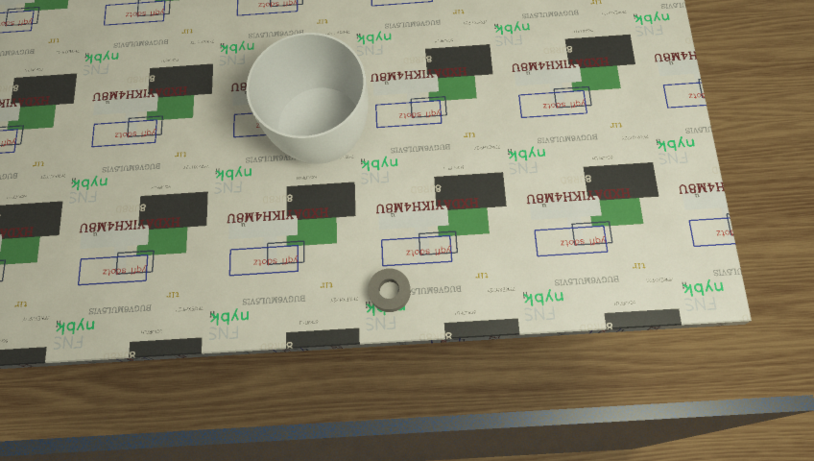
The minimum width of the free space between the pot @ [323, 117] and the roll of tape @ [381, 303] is 204mm.
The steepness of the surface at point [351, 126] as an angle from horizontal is 88°.
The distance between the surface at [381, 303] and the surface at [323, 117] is 351mm.
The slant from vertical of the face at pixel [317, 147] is 2°.
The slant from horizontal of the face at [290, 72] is 81°.
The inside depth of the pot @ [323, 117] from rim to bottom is 134mm.
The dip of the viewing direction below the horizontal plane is 71°.
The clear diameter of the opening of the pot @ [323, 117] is 179mm.
